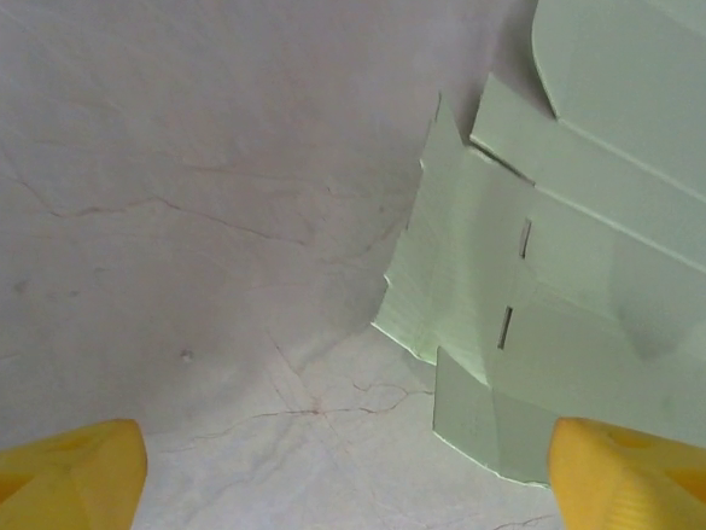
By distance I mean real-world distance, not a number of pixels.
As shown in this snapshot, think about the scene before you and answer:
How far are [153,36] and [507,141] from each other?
16.4 cm

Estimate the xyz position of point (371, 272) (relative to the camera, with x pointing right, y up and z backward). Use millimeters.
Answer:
(8, -3, -201)

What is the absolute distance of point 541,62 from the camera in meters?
0.25

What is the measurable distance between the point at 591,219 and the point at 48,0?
258 millimetres

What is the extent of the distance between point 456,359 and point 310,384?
0.07 metres

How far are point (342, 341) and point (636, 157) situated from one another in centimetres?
19.4

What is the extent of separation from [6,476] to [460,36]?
0.24 meters

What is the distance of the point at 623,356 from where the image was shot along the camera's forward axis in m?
0.24

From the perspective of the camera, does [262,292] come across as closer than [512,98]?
Yes

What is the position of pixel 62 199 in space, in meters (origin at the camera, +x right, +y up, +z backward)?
(-0.104, 0.023, -0.166)

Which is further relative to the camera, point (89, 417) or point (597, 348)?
point (597, 348)

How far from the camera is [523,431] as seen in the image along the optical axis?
212 mm

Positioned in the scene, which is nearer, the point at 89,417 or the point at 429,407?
the point at 89,417

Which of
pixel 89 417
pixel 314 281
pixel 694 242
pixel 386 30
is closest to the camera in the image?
pixel 89 417

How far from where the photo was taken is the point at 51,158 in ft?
0.55

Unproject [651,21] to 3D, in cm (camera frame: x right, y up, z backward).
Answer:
(17.3, 14.2, -27.7)

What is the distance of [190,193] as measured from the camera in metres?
0.18

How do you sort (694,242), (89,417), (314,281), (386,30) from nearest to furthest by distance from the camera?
(89,417)
(314,281)
(386,30)
(694,242)

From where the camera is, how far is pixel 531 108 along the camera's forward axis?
241 mm

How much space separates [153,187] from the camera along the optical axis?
0.18 m

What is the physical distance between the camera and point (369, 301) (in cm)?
19.9

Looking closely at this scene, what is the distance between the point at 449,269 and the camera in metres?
0.21

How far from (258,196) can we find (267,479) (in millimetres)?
109
